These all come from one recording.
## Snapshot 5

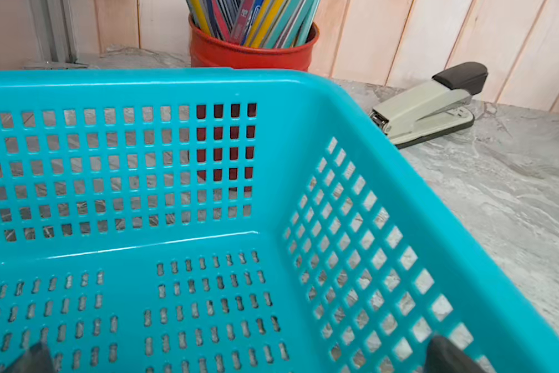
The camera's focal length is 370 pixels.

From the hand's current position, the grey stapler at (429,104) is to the right.
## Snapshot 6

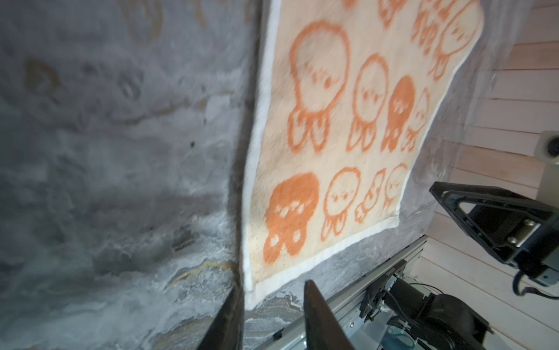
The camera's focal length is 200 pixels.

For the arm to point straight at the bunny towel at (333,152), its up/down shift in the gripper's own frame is 4.0 centimetres up.
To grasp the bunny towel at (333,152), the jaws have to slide right.
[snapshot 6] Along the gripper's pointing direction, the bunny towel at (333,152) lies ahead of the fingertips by 7.4 centimetres.
